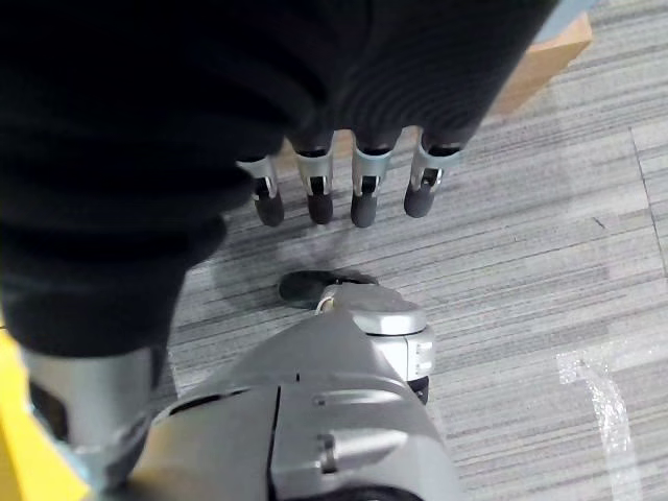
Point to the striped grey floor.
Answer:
(542, 251)

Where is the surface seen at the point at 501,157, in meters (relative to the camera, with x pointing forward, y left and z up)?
(0.597, -0.329, 0.195)

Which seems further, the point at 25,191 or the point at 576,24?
the point at 576,24

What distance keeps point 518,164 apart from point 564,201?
10.8cm

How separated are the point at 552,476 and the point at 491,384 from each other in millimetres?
207

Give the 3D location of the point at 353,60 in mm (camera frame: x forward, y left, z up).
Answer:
(71, -7, 44)

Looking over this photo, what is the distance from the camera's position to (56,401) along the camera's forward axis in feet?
0.285

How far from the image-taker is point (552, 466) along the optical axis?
0.610 m

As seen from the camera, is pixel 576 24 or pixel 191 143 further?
pixel 576 24

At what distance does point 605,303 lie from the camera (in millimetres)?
602

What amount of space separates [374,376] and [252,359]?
58 mm

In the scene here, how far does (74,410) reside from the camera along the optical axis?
0.089 m

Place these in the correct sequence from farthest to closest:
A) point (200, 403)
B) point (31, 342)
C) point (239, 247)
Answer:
point (239, 247) → point (200, 403) → point (31, 342)

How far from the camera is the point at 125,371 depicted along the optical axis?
0.092 metres

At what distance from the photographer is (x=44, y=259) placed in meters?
0.073

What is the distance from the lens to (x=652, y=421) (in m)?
0.602

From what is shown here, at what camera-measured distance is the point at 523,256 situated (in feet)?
1.986

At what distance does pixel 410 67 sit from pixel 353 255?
20.92 inches
